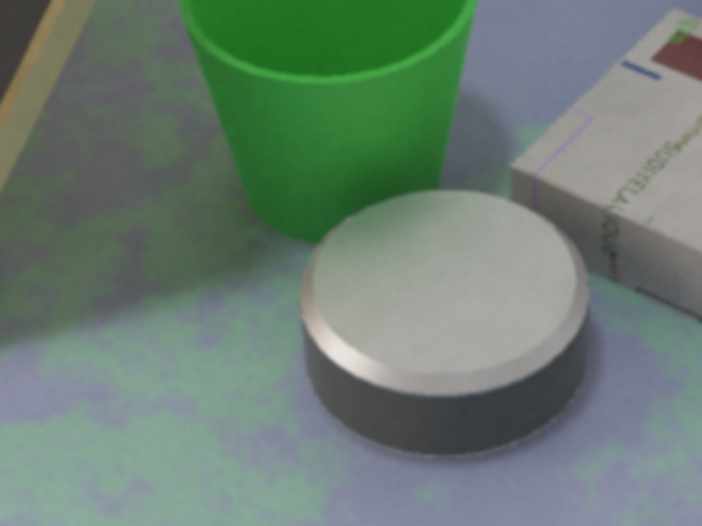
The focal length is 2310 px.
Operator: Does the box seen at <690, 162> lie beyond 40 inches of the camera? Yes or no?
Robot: no
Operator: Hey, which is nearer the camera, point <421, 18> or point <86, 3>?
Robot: point <86, 3>
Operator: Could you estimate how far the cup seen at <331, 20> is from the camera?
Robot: about 29.9 inches
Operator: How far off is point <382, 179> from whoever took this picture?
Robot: about 28.1 inches
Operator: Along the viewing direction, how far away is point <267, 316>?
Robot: about 28.2 inches
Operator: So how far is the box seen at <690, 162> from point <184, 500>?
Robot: about 7.4 inches
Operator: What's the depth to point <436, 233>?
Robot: about 27.1 inches
